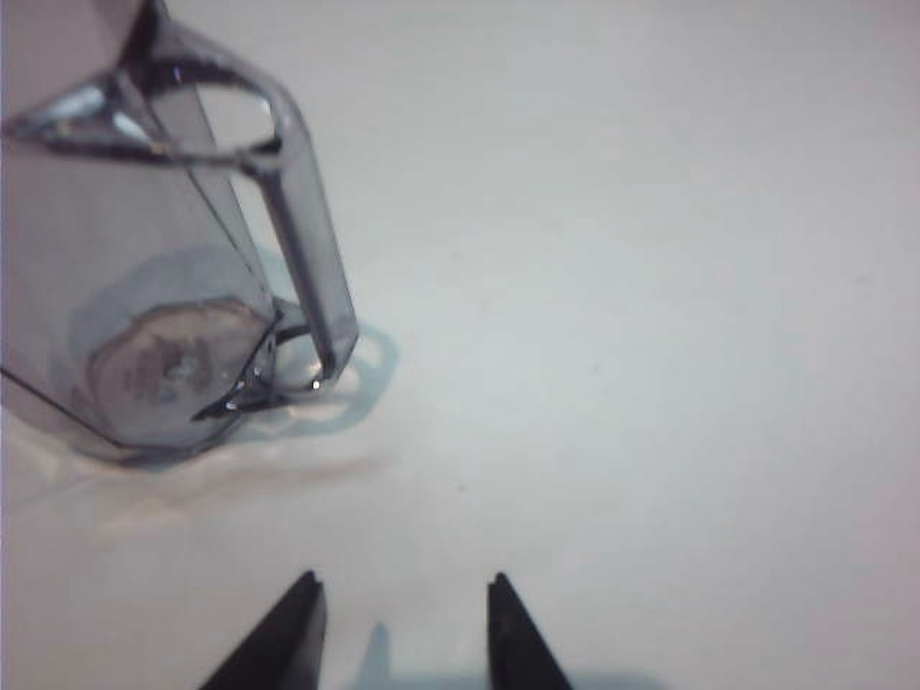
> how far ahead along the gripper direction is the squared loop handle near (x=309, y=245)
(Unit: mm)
The squared loop handle near (x=309, y=245): 60 millimetres.
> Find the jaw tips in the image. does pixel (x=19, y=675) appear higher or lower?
In the image, pixel (x=19, y=675) appears lower than the jaw tips.
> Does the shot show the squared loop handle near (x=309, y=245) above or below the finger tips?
The squared loop handle near (x=309, y=245) appears above the finger tips in the shot.
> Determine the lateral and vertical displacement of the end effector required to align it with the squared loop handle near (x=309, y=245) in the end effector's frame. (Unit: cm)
The gripper should go 2.4 centimetres to the left and 3.0 centimetres up.
